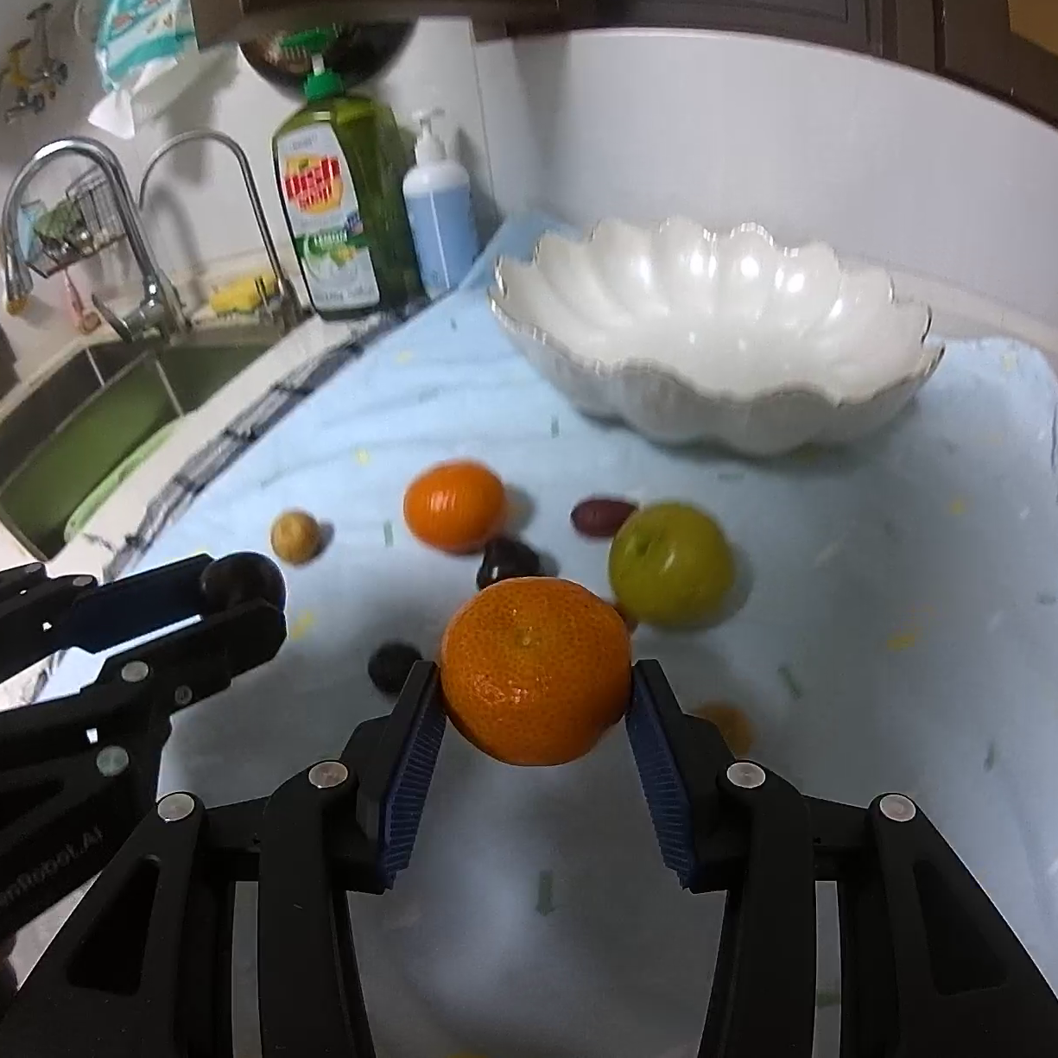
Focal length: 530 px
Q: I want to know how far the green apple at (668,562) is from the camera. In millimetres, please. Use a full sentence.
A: The camera is separated from the green apple at (668,562) by 179 mm.
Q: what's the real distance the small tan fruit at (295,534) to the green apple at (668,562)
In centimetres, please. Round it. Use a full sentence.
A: The straight-line distance between the small tan fruit at (295,534) and the green apple at (668,562) is 17 cm.
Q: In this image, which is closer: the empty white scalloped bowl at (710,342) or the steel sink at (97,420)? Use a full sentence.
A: Between the empty white scalloped bowl at (710,342) and the steel sink at (97,420), the lens is nearest to the empty white scalloped bowl.
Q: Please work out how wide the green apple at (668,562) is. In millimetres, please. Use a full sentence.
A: The true width of the green apple at (668,562) is 47 mm.
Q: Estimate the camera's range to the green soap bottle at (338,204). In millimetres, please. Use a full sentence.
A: The range from the camera to the green soap bottle at (338,204) is 372 mm.
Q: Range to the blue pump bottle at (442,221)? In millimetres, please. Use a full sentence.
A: The blue pump bottle at (442,221) sits 402 mm from the camera.
